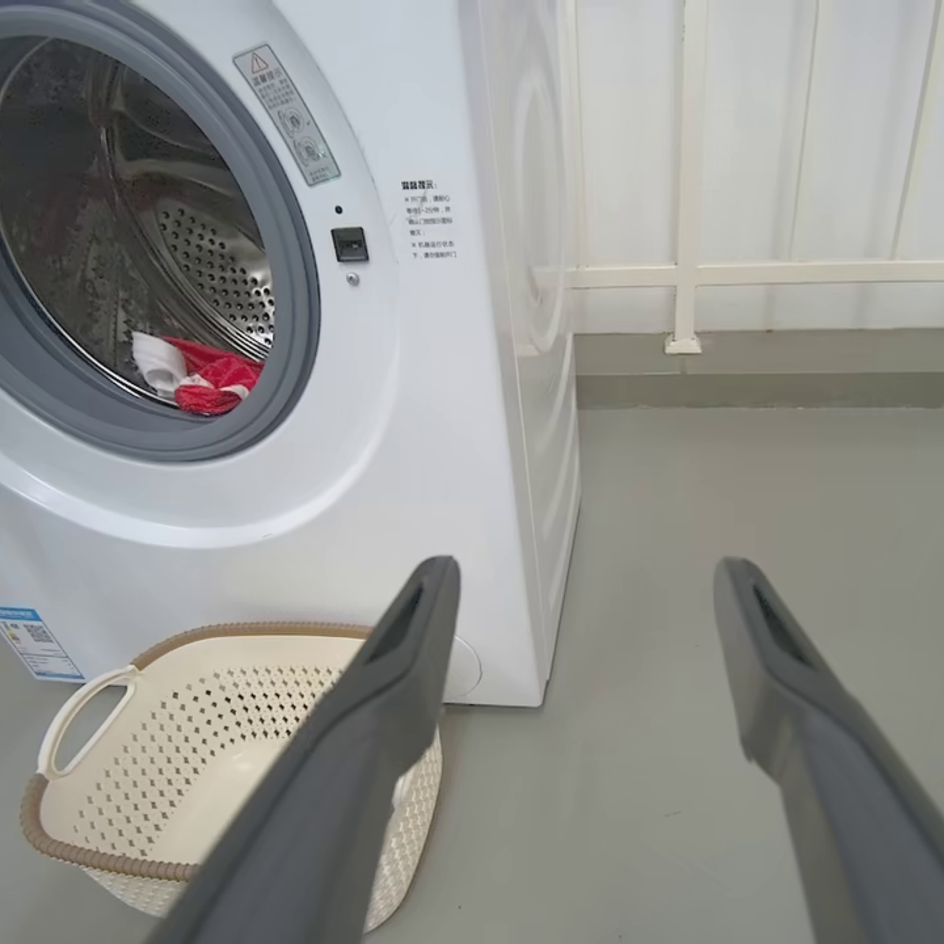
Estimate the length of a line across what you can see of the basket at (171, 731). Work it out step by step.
Physical size ≈ 22.0 cm
Opposite edges: (74, 864), (250, 624)
Apparent size = sqrt((250 - 74)^2 + (864 - 624)^2) = 298 px
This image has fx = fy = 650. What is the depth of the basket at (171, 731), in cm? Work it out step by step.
Depth = focal length * physical size / apparent size = 650 * 22.0 / 298 = 48.0 cm
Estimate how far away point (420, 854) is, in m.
0.524
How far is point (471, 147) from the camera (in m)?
0.379
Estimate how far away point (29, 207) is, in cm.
57.7
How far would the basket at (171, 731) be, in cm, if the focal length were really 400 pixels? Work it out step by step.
Depth = focal length * physical size / apparent size = 400 * 22.0 / 298 = 29.5 cm
